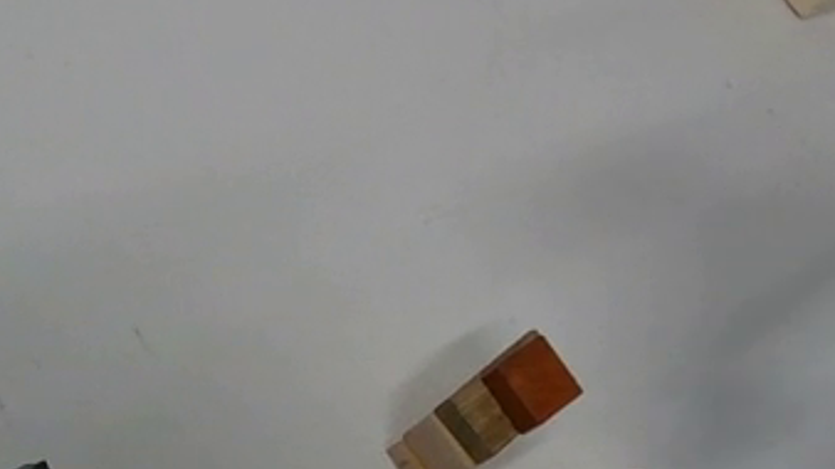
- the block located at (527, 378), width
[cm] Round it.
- The estimated width of the block located at (527, 378) is 3 cm.
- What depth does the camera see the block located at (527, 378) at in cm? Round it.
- The distance from the camera to the block located at (527, 378) is 39 cm.
